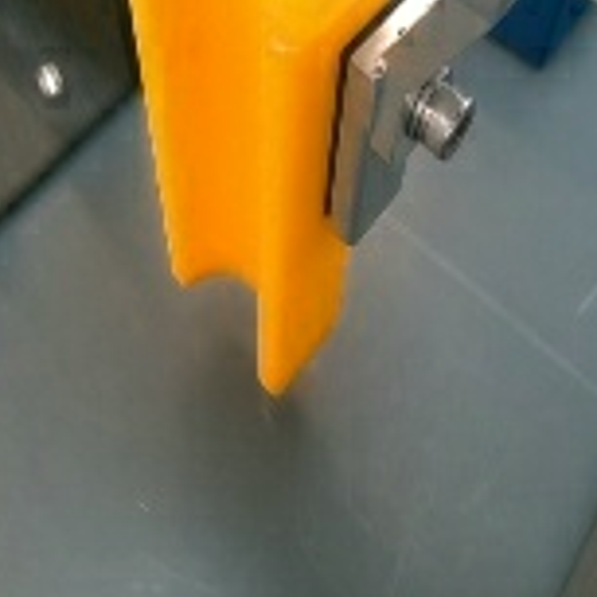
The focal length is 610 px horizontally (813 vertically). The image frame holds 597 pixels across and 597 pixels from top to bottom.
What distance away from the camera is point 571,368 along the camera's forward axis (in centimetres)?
21.2

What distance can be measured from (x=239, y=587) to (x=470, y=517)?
7.0cm

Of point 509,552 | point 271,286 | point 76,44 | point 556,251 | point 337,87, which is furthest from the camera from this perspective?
point 76,44

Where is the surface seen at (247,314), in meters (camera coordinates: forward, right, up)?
(0.217, -0.018, -0.004)

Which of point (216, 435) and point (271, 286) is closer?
point (271, 286)

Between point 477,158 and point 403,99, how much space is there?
149 millimetres

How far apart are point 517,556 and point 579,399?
0.047 metres

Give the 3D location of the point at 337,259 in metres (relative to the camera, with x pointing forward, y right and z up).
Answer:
(0.160, 0.010, 0.008)

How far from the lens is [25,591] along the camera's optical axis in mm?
177

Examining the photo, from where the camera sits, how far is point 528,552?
188mm

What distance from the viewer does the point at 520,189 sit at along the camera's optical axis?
243 mm

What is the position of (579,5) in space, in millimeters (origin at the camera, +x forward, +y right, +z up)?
(269, 122, 96)

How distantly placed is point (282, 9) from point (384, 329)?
0.124 metres

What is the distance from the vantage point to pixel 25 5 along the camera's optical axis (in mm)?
271

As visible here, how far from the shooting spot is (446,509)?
0.192 metres

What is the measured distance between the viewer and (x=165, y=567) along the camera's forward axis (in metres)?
0.182

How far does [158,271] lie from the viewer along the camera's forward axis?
22.2cm

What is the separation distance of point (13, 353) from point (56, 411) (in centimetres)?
2.5

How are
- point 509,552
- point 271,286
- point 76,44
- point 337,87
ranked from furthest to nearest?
1. point 76,44
2. point 509,552
3. point 271,286
4. point 337,87

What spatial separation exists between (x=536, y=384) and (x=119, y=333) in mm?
142

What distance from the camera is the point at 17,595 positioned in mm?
176

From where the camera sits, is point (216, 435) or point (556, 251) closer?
point (216, 435)

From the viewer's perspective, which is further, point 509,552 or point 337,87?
point 509,552
